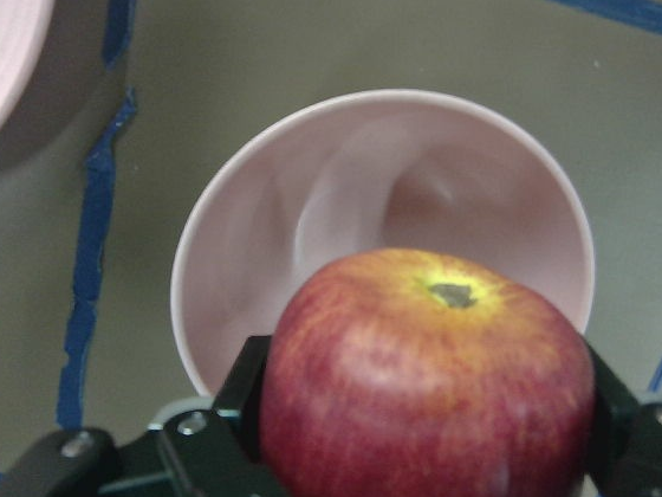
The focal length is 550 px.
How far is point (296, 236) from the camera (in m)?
0.207
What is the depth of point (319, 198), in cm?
20.3
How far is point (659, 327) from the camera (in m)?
0.238
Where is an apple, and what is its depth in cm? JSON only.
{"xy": [428, 386], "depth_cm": 10.1}
